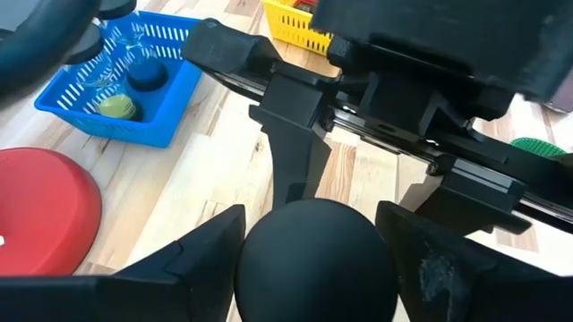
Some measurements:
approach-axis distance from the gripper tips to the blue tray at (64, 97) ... 17.7 centimetres
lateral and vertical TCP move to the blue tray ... 22.1 centimetres left, then 2.2 centimetres up
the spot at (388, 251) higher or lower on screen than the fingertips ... lower
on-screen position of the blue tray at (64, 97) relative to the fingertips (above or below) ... above
